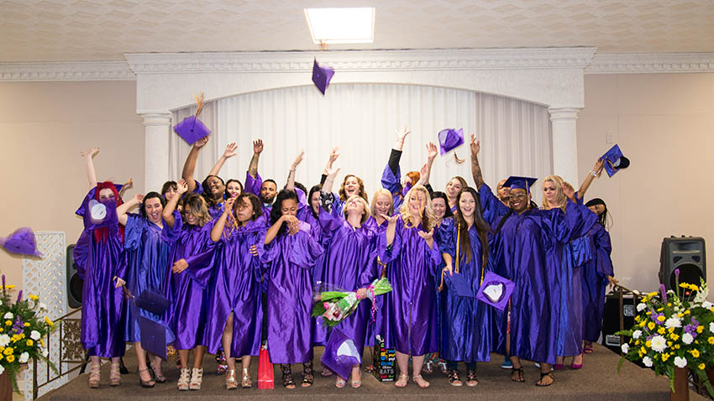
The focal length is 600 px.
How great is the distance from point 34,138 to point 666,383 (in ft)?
24.5

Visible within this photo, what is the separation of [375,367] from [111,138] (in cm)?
480

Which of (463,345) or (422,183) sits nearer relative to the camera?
(463,345)

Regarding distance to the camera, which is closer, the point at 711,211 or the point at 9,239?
the point at 9,239

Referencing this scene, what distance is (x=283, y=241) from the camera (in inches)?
181

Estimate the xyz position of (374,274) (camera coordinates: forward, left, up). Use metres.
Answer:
(4.57, -0.13, -0.57)

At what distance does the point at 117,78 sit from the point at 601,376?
6480 mm

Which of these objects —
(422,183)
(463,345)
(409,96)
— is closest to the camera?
(463,345)

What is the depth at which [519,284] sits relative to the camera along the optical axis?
4.71 metres

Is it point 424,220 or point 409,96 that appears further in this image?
point 409,96

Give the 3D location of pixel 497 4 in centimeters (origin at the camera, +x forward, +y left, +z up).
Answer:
(573, -134, 187)

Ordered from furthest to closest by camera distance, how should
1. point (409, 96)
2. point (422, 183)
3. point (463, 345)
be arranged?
1. point (409, 96)
2. point (422, 183)
3. point (463, 345)

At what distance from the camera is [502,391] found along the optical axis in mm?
4488

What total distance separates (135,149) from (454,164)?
404 centimetres

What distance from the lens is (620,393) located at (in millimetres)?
4500

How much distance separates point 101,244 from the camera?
472 centimetres

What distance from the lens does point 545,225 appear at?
4766 mm

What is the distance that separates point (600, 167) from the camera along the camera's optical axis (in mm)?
5609

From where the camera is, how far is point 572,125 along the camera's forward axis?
24.0ft

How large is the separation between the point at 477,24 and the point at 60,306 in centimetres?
511

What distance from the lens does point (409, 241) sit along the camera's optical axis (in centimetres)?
458

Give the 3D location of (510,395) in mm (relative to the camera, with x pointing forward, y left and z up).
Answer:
(4453, -1135, -1445)

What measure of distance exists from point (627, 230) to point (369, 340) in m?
4.36
